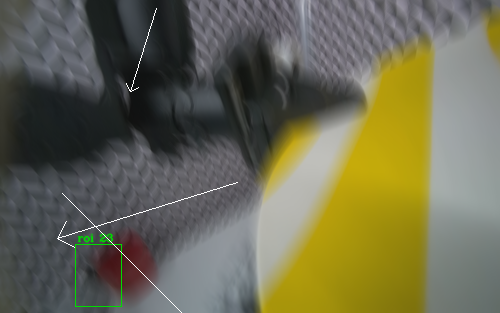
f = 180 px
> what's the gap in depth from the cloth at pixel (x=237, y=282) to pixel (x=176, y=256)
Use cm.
38.6
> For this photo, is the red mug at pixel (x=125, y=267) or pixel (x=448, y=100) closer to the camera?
pixel (x=448, y=100)
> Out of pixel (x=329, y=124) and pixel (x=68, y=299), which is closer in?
pixel (x=329, y=124)
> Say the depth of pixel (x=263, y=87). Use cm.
12.9
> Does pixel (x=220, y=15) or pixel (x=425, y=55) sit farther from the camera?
pixel (x=220, y=15)
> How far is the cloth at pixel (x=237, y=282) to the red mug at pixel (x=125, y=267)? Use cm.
42.1
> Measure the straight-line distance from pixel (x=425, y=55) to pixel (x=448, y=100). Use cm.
6.1
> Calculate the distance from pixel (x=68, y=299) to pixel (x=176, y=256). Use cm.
22.9
